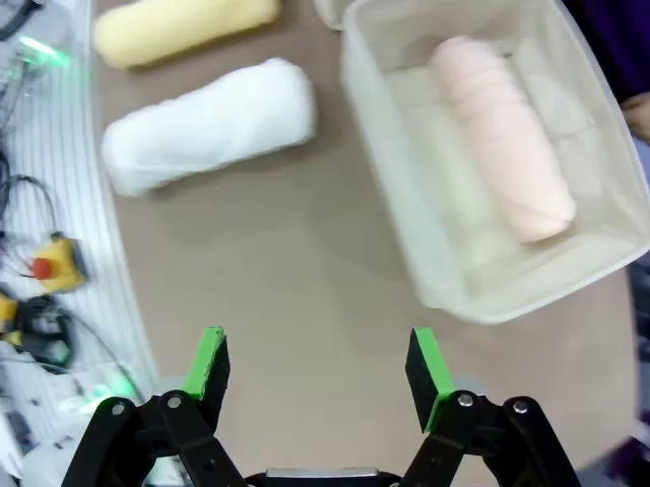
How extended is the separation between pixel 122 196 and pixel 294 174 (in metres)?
0.21

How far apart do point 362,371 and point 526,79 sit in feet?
1.23

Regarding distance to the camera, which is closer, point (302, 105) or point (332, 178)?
point (302, 105)

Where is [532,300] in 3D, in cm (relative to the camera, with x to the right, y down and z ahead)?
(15.9, 3.9, 25.3)

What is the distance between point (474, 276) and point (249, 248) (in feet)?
0.77

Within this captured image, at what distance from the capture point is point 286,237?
1.257 feet

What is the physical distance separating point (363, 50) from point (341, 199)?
0.16m

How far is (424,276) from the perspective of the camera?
0.35 m

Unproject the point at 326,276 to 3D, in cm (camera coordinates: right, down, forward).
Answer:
(0.1, 2.7, 38.1)

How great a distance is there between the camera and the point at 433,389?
10.6cm

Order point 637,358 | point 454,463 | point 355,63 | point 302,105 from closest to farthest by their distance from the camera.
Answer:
point 454,463 → point 355,63 → point 302,105 → point 637,358

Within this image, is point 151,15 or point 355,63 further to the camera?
point 151,15

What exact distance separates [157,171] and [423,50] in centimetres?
30.0

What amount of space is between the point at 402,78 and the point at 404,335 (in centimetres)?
27.6

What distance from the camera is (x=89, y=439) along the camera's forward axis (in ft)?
0.24

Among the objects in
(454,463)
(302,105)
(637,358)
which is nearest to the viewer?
(454,463)

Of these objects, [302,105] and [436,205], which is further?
[436,205]

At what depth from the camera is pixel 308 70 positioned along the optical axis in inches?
14.93

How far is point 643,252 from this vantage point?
0.24 meters

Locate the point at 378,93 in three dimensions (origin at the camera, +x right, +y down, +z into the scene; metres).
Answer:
(0.040, -0.118, 0.262)

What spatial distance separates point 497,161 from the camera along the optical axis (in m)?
0.32

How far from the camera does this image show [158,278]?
393mm

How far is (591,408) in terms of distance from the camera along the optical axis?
355mm
